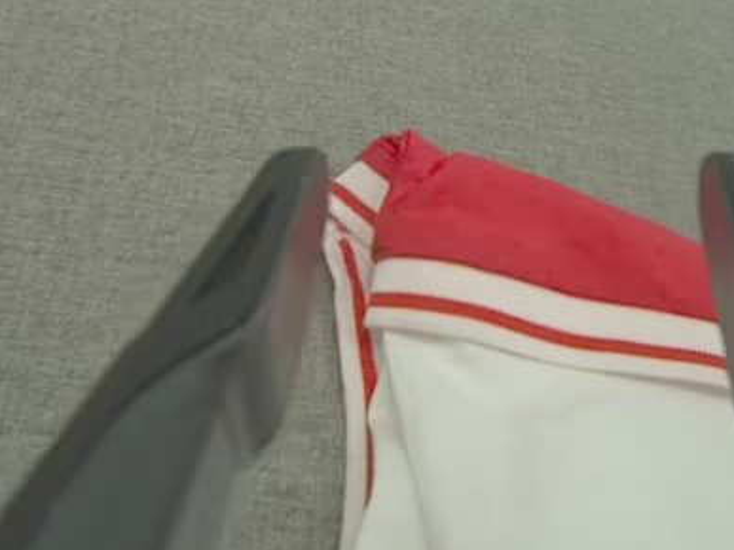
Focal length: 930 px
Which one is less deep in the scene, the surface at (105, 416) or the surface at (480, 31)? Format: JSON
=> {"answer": "surface at (105, 416)"}
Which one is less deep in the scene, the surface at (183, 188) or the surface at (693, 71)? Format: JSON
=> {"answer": "surface at (183, 188)"}
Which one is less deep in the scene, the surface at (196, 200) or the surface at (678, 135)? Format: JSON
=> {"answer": "surface at (196, 200)"}
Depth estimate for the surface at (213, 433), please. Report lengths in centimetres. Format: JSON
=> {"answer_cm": 7.7}
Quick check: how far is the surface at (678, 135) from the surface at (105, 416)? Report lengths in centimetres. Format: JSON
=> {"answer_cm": 26.3}
